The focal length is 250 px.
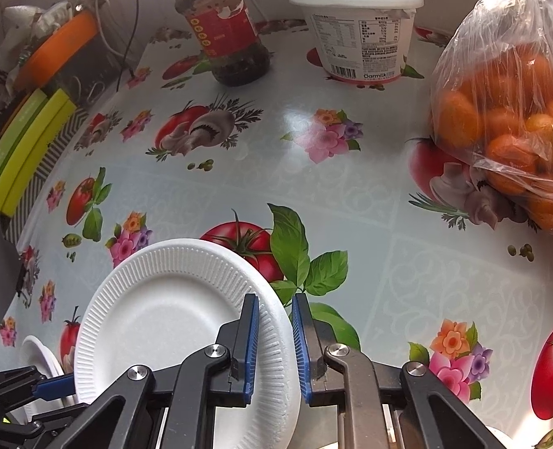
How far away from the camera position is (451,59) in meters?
0.098

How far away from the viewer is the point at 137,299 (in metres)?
0.154

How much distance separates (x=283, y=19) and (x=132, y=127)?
0.931 ft

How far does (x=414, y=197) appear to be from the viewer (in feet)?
0.463

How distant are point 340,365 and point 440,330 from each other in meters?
0.078

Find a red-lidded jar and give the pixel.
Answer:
(227, 27)

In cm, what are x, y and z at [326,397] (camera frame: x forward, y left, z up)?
(6.2, -1.5, -5.2)

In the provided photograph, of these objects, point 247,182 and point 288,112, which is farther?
point 288,112

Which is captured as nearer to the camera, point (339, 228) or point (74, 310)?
point (339, 228)

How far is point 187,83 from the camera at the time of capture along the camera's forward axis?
28.6cm

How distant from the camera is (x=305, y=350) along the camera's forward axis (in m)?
0.078

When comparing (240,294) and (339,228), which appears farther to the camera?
(339,228)

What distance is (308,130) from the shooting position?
18.6 cm

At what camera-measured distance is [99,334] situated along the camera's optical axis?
0.144 m

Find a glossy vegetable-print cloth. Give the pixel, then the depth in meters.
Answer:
[354,212], 0.148 meters

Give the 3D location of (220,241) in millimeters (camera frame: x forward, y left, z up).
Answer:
(164, 37, -11)

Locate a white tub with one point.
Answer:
(358, 27)

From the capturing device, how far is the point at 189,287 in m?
0.145

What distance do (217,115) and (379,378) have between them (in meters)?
0.242

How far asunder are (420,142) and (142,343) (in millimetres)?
243
